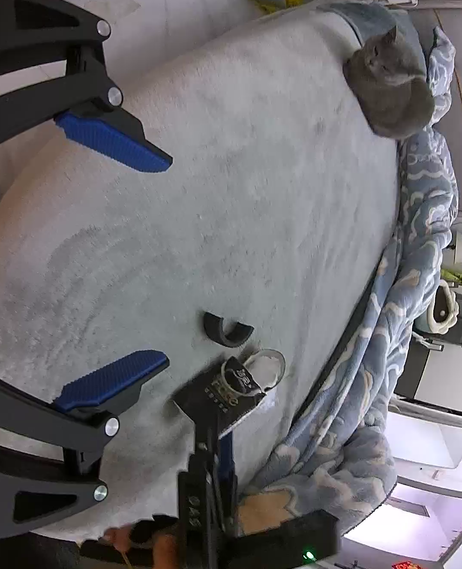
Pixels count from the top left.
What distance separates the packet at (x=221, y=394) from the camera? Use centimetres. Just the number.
22.1
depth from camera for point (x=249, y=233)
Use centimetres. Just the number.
24.9
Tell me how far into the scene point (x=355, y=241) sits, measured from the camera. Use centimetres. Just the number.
45.3
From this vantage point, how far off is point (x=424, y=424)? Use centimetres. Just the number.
159.9
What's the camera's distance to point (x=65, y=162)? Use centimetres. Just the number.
14.8
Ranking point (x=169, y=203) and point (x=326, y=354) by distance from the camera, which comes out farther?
point (x=326, y=354)
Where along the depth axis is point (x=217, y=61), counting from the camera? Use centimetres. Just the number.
20.2
